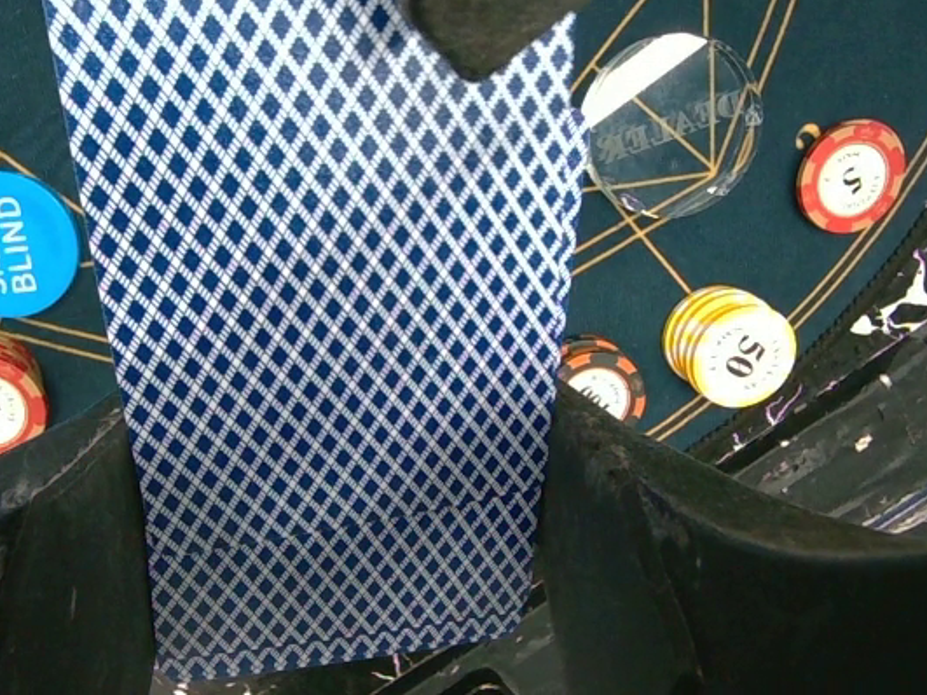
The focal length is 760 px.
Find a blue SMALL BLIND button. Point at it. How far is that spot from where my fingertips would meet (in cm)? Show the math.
Where the fingertips would meet: at (355, 373), depth ≈ 14.9 cm
Blue SMALL BLIND button: at (2, 245), depth ≈ 25.0 cm
Forward = object depth - fingertip depth = 25.0 - 14.9 = 10.1 cm
Right of the fingertips ≈ -11.9 cm
Down from the fingertips ≈ -3.0 cm
Straight-line distance = sqrt(forward^2 + right^2 + down^2) = sqrt(10.1^2 + (-11.9)^2 + (-3.0)^2) = 15.9 cm
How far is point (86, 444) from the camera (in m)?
0.100
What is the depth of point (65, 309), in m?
0.264
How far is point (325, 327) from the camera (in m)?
0.106
